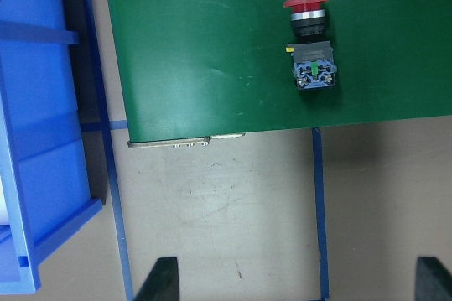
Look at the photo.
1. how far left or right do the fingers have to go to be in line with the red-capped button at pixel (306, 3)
1.8 centimeters right.
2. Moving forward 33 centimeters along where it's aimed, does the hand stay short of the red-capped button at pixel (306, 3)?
No.
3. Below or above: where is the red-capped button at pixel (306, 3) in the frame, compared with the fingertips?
Above.
